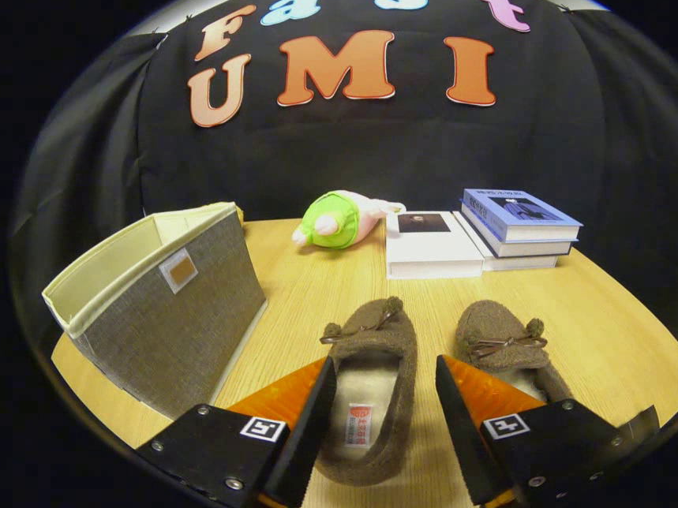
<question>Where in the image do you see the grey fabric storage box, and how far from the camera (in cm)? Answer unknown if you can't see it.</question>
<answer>(170, 306), 18.9 cm</answer>
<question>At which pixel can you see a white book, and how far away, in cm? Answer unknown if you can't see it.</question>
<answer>(430, 247), 43.9 cm</answer>
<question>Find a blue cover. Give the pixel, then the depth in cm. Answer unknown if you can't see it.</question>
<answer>(517, 218), 35.4 cm</answer>
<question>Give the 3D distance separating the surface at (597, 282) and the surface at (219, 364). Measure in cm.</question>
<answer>Around 60.1 cm.</answer>
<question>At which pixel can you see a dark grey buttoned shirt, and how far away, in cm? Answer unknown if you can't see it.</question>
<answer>unknown</answer>
